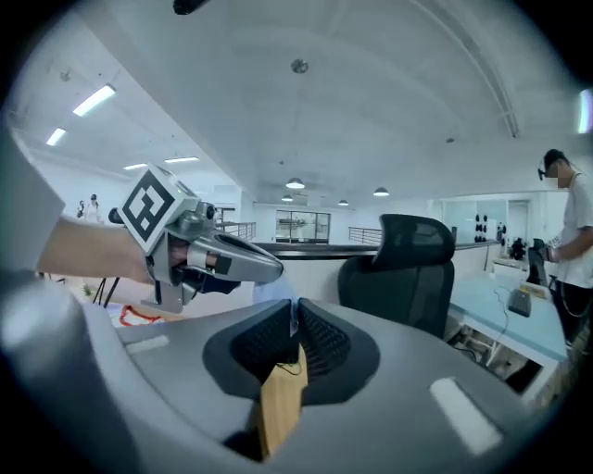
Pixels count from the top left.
Input: What's the distance between the surface at (225, 204) and the black office chair @ (409, 269)? Reply in plain English.
Output: Somewhere around 5.47 m.
Input: How far does the black office chair @ (409, 269) lie from the point of view of this shot? Reply in plain English.
Output: About 0.39 m from the camera.
Input: How far away does the surface at (225, 204) sit from the point where this was shot? Reply in plain English.
Output: The surface at (225, 204) sits about 4.84 m away.
Input: How much distance separates the camera from the surface at (293, 352)? Reply in plain English.
Output: I'd say 0.30 m.
Input: Find the depth of the surface at (395, 145). Reply in plain English.
Output: That's 3.23 m.
Input: What distance is the surface at (407, 133) from the camera at? Reply in plain English.
Output: The camera is 2.61 m from the surface at (407, 133).
Input: Looking at this photo, would you say the surface at (346, 125) is nearer to the camera than the surface at (367, 283)?
Output: No
Input: how far away is the surface at (185, 169) from the camera in this shot
Reply in plain English.
Output: Depth: 4.43 m.
